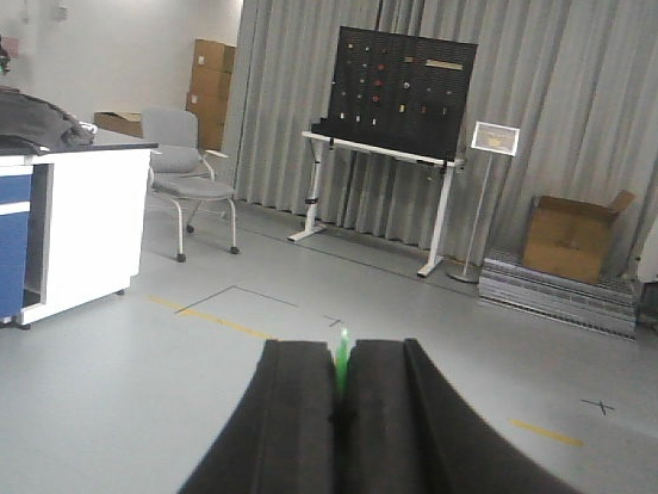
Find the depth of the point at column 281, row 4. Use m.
Roughly 4.835 meters from the viewpoint.
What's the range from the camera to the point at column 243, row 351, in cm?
Estimated at 251.6 centimeters.
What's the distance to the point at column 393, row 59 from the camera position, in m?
Somewhere near 3.913 meters.
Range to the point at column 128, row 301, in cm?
The camera is 282.6 centimeters from the point at column 128, row 301.
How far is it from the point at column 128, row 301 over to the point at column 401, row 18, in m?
~3.026 meters
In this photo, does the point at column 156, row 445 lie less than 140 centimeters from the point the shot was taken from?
no
